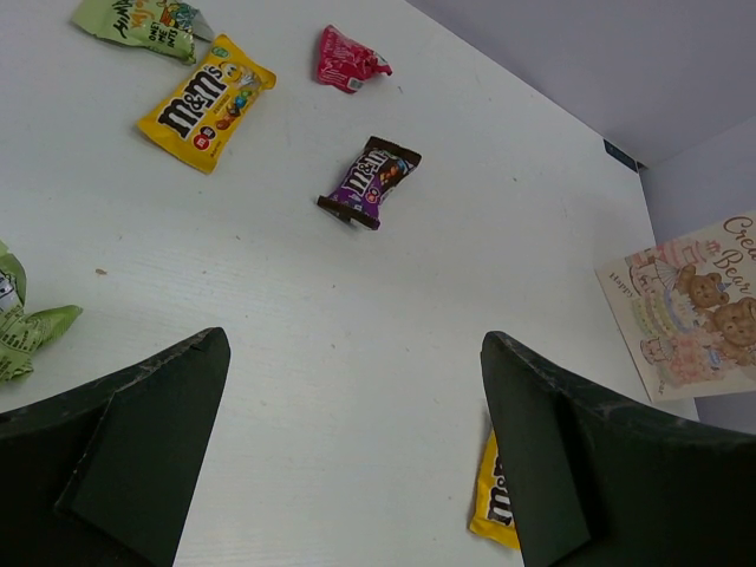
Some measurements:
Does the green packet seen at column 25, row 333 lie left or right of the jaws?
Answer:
Left
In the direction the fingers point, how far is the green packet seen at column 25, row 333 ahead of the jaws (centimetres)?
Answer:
6.3 cm
